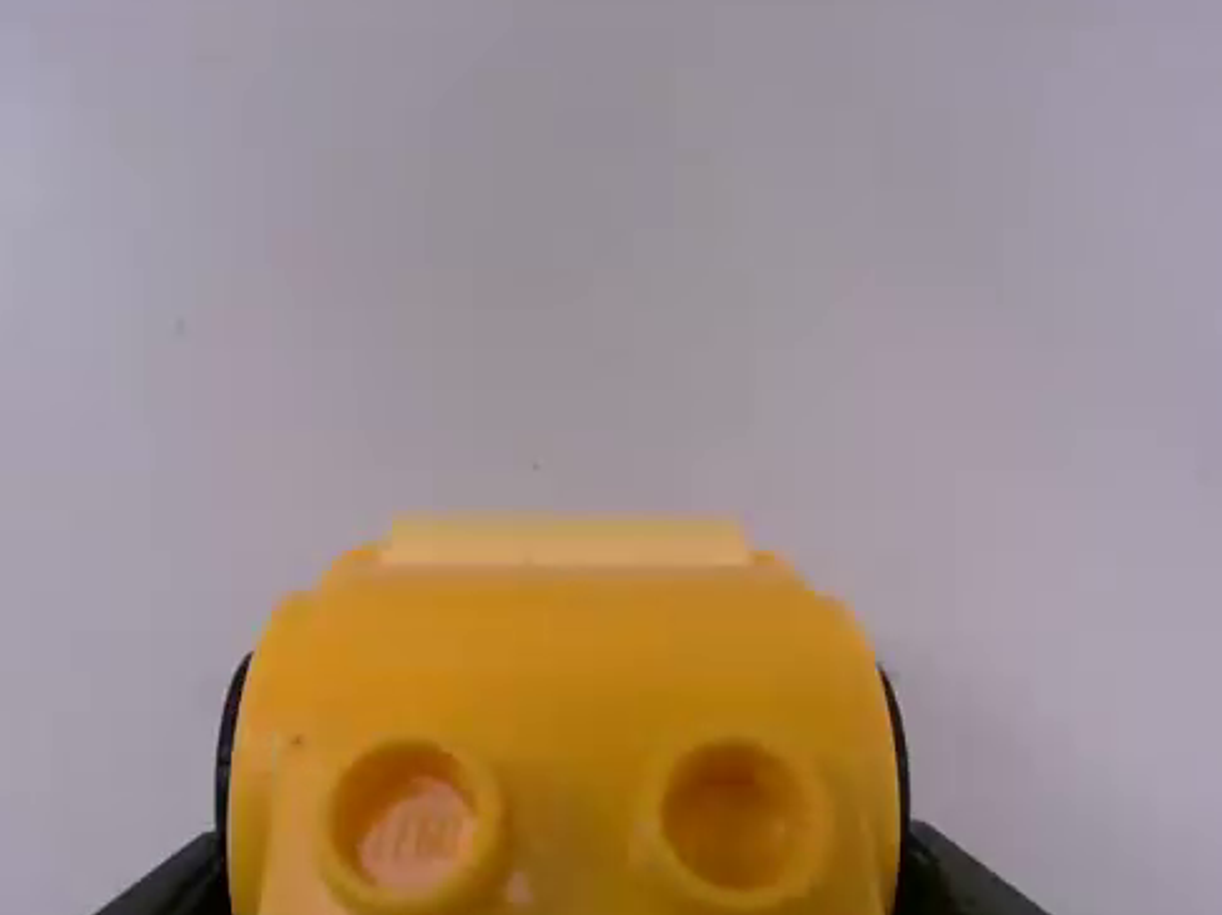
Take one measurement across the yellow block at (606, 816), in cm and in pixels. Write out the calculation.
Physical span ≈ 5.0 cm
Edges: (230, 816), (898, 816)
Span in pixels = 898 - 230 = 668 px
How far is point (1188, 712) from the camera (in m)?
0.12
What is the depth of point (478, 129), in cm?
17.3
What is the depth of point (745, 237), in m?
0.16
